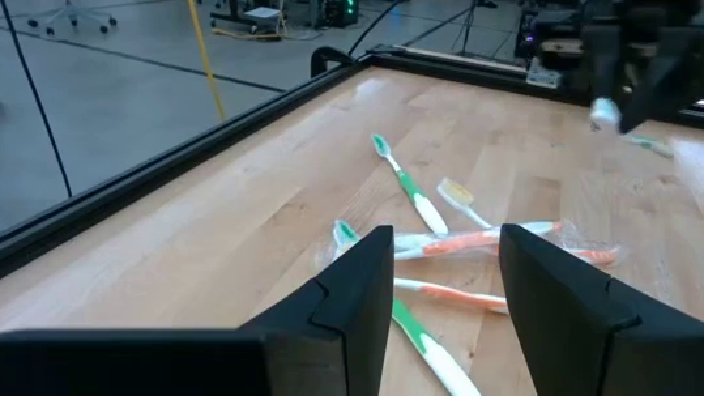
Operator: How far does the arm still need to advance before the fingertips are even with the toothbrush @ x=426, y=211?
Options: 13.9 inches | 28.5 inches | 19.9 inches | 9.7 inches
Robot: 9.7 inches
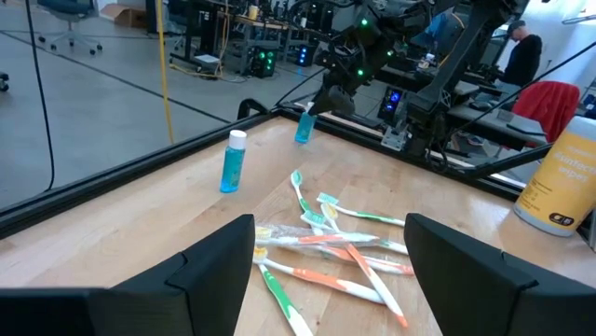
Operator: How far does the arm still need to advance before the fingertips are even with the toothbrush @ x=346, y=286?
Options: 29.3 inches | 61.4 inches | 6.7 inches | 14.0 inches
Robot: 6.7 inches
